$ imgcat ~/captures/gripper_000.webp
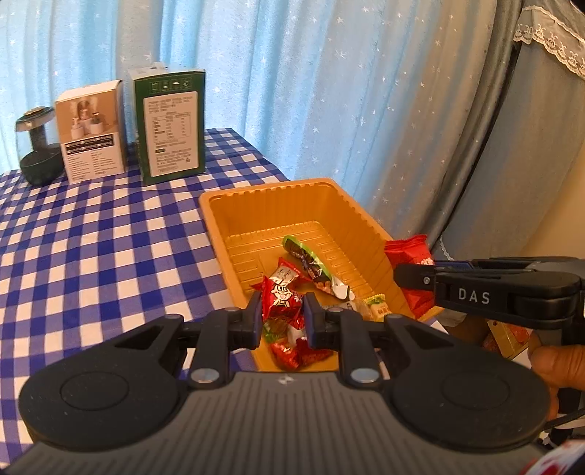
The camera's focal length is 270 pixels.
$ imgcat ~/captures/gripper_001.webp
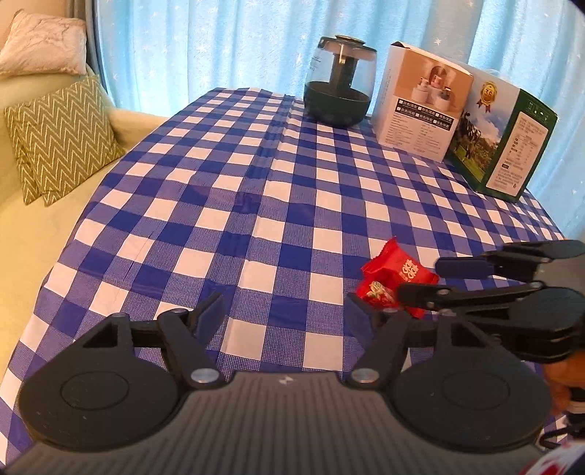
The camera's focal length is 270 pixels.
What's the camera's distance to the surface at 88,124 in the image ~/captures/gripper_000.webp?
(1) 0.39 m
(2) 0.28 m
(1)
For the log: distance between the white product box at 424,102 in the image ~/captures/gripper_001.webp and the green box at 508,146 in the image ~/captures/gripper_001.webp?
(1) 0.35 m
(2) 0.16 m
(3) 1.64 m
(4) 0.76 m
(2)
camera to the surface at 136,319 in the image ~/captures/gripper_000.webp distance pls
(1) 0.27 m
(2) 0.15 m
(1)
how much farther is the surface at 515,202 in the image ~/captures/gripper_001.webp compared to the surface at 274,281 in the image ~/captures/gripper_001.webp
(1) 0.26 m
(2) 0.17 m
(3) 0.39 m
(2)
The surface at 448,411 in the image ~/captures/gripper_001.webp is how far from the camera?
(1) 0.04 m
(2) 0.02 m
(1)
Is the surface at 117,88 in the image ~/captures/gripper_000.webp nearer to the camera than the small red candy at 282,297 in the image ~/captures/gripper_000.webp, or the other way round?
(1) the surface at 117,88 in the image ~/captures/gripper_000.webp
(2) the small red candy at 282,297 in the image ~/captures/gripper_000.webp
(2)
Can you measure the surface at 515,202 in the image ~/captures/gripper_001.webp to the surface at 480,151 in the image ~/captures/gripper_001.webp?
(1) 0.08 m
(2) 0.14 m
(2)
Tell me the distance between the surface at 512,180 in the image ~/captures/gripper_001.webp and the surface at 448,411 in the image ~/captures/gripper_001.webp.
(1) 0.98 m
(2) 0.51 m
(2)
